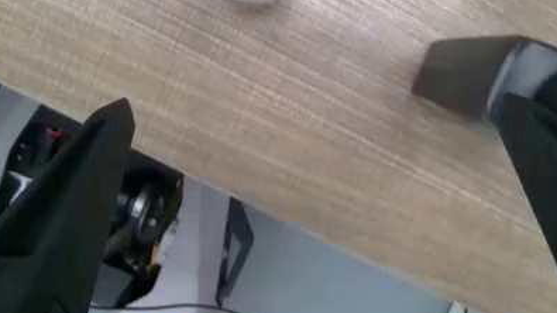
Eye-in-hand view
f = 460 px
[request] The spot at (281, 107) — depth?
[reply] 0.270m or so.
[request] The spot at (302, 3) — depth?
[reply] 0.255m or so.
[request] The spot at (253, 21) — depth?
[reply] 0.257m or so.
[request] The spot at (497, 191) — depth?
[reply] 0.283m or so.
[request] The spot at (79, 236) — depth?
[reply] 0.088m or so.
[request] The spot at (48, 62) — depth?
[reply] 0.263m or so.
